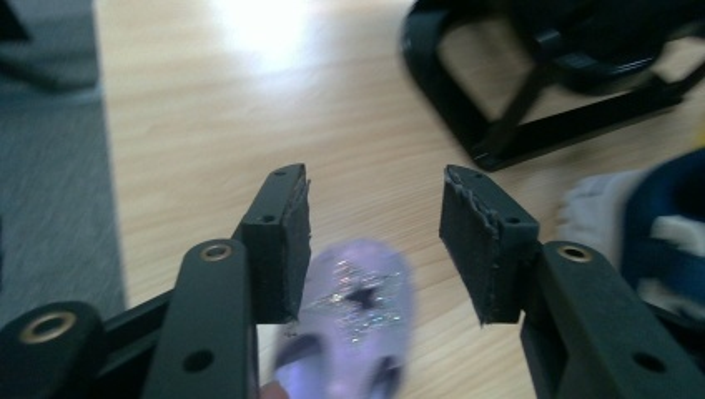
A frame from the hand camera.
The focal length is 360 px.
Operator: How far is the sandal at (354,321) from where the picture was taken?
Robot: Approximately 16.4 cm.
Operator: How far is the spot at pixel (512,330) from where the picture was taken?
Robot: Approximately 22.4 cm.
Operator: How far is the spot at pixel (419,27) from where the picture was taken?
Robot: Approximately 36.2 cm.
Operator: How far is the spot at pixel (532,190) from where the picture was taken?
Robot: Approximately 28.6 cm.
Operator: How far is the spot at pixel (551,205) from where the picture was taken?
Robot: Approximately 28.1 cm.
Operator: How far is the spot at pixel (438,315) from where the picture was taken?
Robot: Approximately 22.3 cm.
